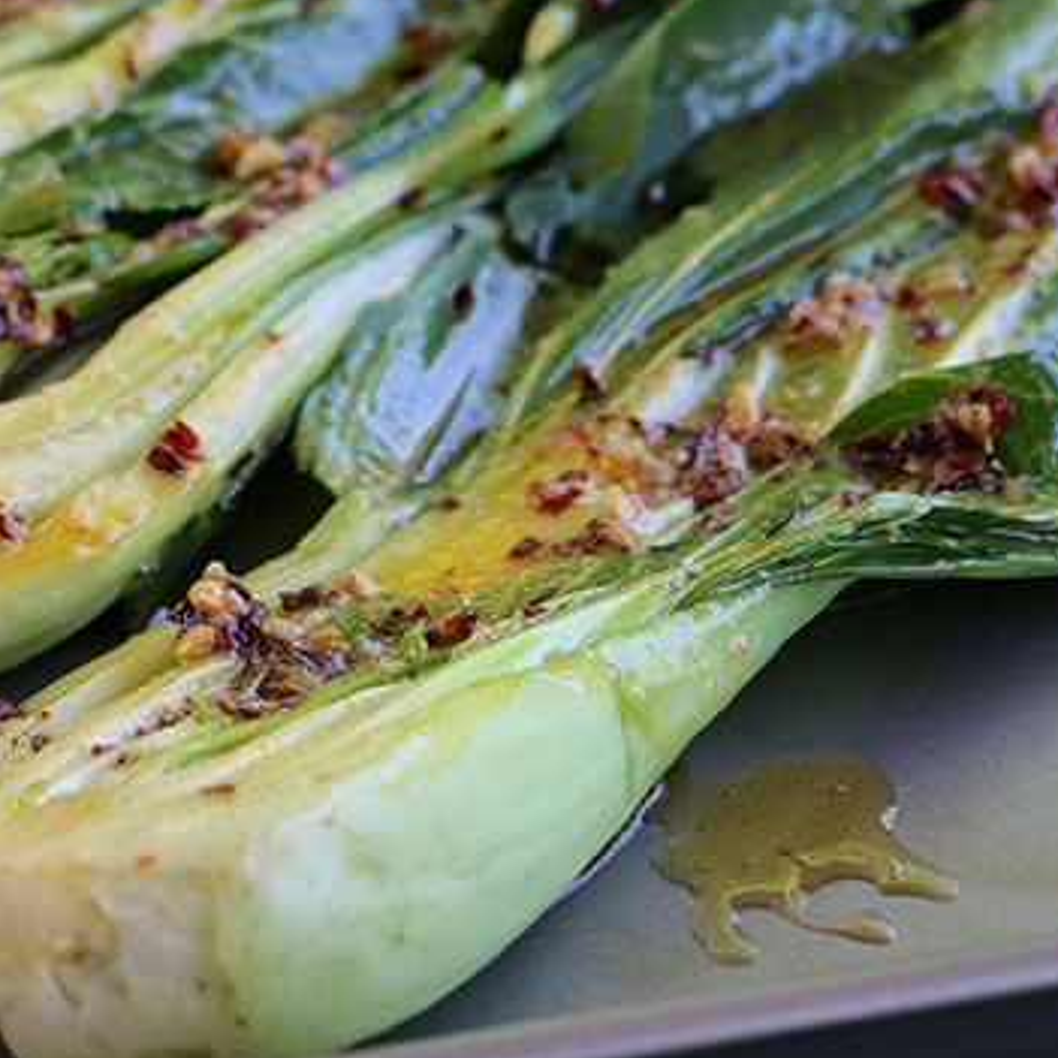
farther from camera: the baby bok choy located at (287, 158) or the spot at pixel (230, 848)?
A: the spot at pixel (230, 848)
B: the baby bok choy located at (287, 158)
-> B
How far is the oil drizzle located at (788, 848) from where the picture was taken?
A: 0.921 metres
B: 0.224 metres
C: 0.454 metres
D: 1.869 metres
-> C
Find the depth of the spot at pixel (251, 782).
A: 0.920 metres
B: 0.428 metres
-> B
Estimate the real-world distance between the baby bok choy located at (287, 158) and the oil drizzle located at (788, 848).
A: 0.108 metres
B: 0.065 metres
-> A
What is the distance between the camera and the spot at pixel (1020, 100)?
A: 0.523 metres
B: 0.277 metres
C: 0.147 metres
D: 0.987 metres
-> A
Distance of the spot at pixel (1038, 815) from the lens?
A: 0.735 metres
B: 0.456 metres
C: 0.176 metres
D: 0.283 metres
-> B
